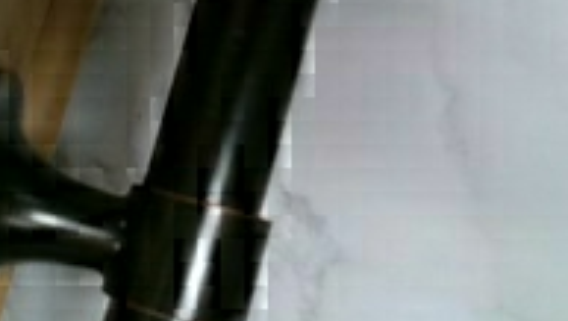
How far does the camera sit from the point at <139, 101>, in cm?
It's 25.1 cm away.
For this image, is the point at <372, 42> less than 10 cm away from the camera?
no
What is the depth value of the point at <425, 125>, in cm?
About 25.2 cm.
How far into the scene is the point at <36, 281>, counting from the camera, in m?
About 0.245 m from the camera.
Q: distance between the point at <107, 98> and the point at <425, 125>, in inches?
About 3.5 in apart.
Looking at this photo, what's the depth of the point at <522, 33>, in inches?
Close to 10.1 in.
